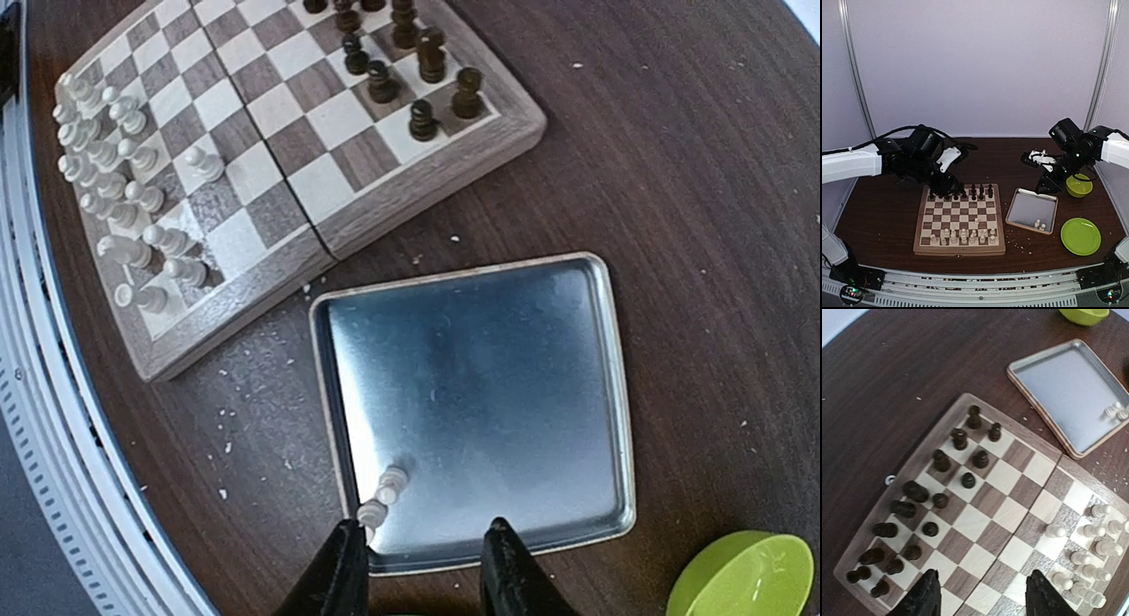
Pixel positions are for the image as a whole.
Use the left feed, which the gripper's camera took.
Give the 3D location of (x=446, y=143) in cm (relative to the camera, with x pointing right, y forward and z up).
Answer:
(1.6, 22.5, 8.8)

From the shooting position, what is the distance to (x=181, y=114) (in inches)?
9.37

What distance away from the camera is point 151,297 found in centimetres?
21.9

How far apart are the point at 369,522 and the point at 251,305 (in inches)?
5.34

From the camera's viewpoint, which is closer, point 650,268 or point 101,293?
point 650,268

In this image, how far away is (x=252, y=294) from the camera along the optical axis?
22.5 centimetres

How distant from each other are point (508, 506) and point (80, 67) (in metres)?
0.465

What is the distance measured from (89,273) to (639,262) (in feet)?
1.246

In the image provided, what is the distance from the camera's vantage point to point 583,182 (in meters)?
0.245

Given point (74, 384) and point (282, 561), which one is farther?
point (74, 384)

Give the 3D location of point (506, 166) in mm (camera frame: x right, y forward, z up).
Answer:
(54, 248, 83)

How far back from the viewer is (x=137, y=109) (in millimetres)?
242

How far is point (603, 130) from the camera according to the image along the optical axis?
246 millimetres

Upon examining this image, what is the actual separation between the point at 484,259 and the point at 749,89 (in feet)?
0.861

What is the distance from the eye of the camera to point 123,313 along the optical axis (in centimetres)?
23.1

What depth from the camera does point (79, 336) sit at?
0.851ft

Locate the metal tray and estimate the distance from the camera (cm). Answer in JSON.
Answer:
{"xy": [513, 385], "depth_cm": 23.8}

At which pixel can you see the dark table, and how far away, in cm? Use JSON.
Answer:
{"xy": [718, 155], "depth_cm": 24.0}
